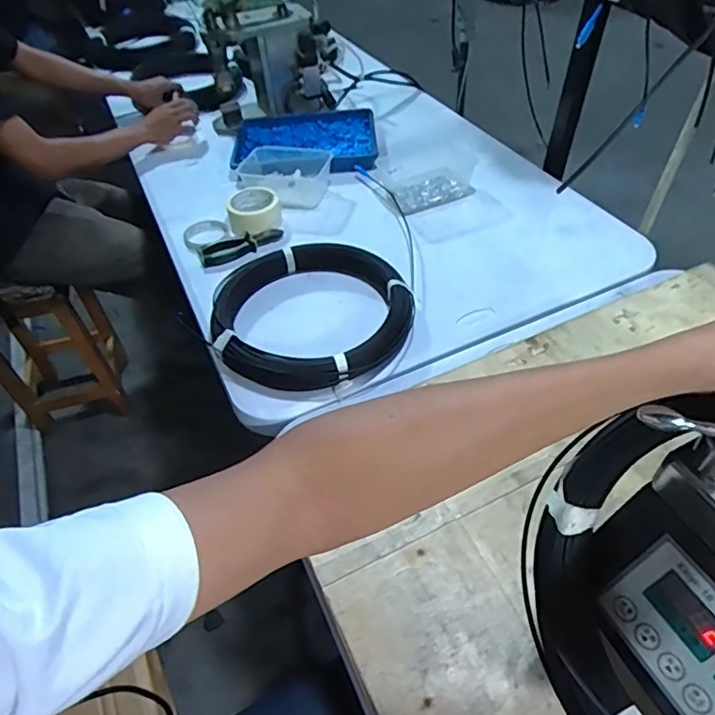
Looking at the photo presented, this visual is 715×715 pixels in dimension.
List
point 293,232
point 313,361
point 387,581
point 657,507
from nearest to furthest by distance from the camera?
point 657,507
point 387,581
point 313,361
point 293,232

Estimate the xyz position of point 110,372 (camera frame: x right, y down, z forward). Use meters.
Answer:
(-0.776, 0.049, 1.719)

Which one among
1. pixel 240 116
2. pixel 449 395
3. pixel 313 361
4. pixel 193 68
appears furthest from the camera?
pixel 193 68

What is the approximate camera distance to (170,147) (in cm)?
135.8

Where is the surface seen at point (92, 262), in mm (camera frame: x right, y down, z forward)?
(-665, -239, 1374)

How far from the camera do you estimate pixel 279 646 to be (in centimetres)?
122.7

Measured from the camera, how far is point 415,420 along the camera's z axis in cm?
31.8

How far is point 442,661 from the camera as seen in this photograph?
0.512 metres

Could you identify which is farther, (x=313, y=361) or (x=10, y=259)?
(x=10, y=259)

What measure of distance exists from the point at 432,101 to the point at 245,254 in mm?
758

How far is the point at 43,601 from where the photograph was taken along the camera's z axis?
0.221m

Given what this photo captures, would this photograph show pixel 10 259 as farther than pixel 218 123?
No

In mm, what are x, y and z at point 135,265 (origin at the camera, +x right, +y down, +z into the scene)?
(-572, -238, 1413)

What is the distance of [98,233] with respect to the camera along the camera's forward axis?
1.346 metres

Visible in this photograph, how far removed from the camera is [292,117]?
1365mm

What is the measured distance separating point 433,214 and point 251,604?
955mm

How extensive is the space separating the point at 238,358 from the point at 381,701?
457mm

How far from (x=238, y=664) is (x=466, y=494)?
0.883 metres

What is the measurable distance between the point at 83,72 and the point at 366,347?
4.202 feet

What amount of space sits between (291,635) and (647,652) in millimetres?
996

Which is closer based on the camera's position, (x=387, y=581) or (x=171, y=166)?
(x=387, y=581)

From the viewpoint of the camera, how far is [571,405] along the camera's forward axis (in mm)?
331

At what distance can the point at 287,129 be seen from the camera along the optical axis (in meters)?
1.339
